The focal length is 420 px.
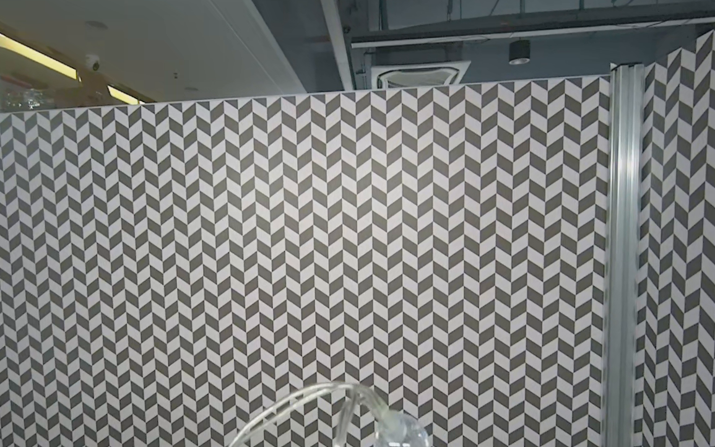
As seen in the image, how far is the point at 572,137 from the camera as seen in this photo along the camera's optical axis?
0.671 m

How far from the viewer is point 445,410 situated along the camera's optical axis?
26.84 inches

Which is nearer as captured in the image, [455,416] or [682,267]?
[682,267]

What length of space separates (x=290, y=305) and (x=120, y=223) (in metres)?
0.323

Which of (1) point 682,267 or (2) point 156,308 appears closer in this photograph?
(1) point 682,267

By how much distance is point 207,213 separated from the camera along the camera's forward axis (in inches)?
26.15

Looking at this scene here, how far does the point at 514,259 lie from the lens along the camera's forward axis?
2.219ft

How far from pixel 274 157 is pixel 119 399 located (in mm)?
485

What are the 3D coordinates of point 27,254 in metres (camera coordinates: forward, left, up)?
(0.662, 0.595, -0.051)

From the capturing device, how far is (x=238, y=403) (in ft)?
2.210

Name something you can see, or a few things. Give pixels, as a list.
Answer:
- round bulb (402, 444)

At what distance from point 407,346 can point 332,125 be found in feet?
1.137

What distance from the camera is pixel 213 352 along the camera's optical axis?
67.2 centimetres

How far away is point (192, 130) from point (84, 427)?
1.765ft

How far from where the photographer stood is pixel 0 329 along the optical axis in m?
0.665

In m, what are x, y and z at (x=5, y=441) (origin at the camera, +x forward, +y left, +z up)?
(0.670, 0.661, -0.382)

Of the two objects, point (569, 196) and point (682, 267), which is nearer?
point (682, 267)

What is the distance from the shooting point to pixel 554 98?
2.198ft
